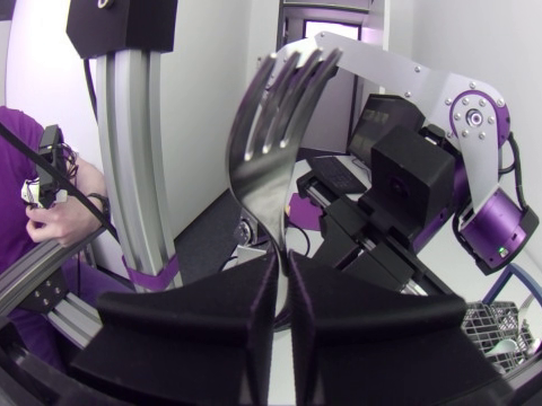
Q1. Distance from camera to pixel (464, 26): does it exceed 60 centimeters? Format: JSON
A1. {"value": true}

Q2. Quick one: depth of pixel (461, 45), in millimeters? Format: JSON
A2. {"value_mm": 1066}

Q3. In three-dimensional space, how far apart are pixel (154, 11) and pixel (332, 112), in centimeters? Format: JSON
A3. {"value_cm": 484.0}

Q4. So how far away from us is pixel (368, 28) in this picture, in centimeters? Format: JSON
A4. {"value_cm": 223.8}

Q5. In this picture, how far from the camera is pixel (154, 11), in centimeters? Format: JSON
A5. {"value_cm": 9.8}

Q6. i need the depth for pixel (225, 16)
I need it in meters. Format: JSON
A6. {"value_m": 1.930}

